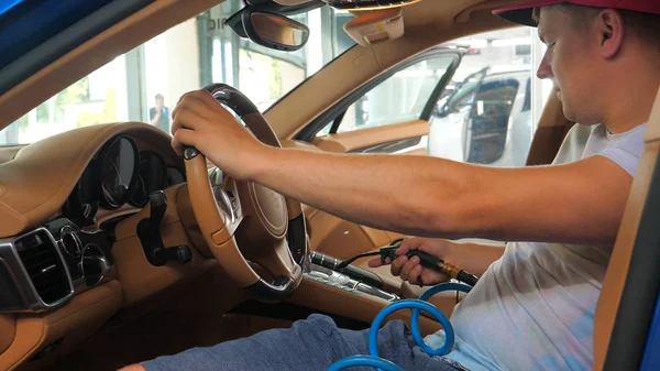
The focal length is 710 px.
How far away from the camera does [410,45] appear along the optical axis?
2.46 metres

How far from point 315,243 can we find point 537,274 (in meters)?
1.55

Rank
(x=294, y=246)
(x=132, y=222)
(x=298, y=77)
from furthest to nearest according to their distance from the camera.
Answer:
(x=298, y=77) → (x=294, y=246) → (x=132, y=222)

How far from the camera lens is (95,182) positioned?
149 cm

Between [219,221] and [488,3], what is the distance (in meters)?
1.29

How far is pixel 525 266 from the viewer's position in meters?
1.26

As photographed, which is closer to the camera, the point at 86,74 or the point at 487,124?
the point at 86,74

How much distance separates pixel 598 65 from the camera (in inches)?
42.4

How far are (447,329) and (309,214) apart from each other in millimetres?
1471

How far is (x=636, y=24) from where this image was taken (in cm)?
103

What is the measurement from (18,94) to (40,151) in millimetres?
495

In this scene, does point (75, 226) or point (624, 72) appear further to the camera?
point (75, 226)

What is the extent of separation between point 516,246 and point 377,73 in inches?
52.6

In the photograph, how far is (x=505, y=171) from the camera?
0.97 meters

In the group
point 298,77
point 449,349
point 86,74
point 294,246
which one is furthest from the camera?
point 298,77

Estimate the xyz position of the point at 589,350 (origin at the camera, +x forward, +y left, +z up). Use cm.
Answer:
(110, -40, -25)

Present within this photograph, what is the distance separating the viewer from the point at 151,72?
725cm

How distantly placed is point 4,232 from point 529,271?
2.89 ft

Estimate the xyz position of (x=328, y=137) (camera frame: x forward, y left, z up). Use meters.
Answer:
(2.86, 0.01, 0.19)

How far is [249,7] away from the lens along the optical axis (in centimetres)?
164

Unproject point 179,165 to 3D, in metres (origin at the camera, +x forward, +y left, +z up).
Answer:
(1.74, 0.37, 0.05)

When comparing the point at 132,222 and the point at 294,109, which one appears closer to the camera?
the point at 132,222

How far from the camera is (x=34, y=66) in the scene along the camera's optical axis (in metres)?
0.89
